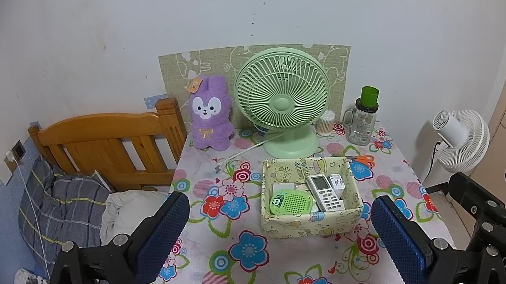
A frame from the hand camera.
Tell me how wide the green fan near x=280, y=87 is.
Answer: 21.3 cm.
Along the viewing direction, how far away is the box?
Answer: 51.2 cm.
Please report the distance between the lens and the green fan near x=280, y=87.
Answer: 44.6 cm.
